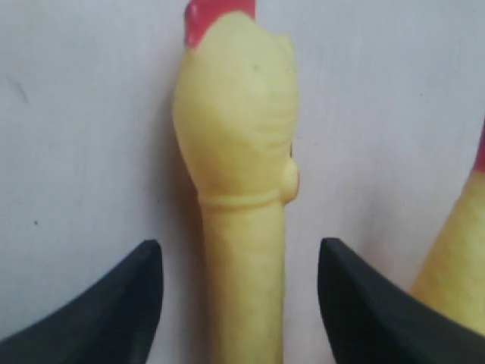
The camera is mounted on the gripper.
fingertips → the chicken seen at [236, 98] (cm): 5.8
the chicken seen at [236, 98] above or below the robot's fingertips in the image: above
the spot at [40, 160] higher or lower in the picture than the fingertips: higher
